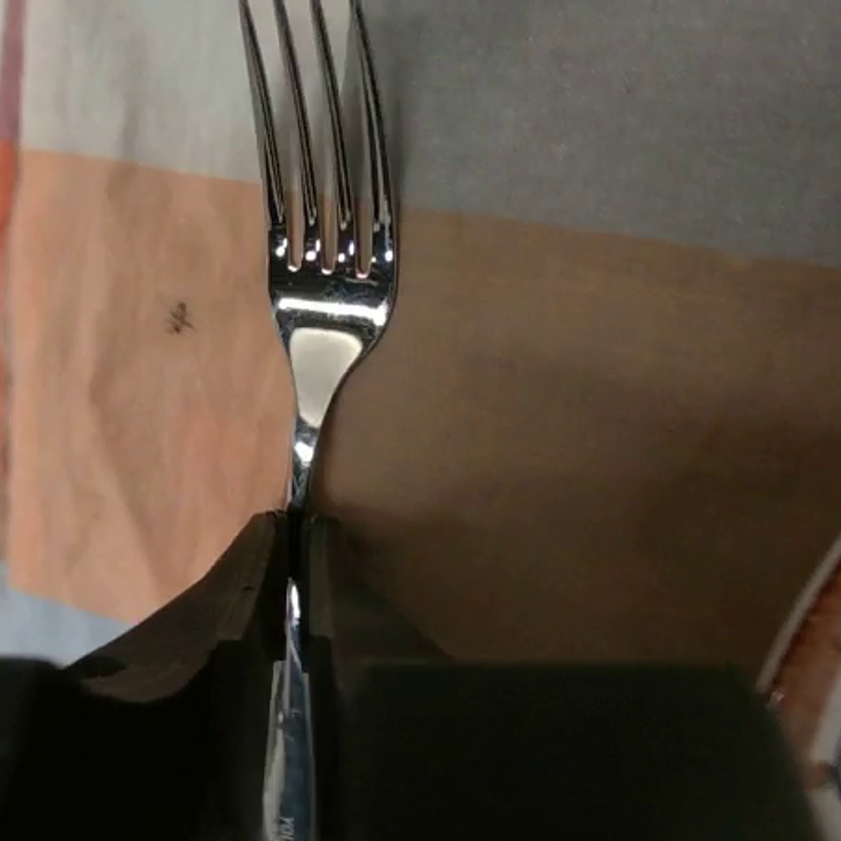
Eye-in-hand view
fingertips → the plate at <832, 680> - 0.092 m
TCP lateral offset to the shiny steel utensil at <332, 283> - 0.007 m right
the shiny steel utensil at <332, 283> forward offset from the jaw tips along the gripper's pointing direction - 0.023 m
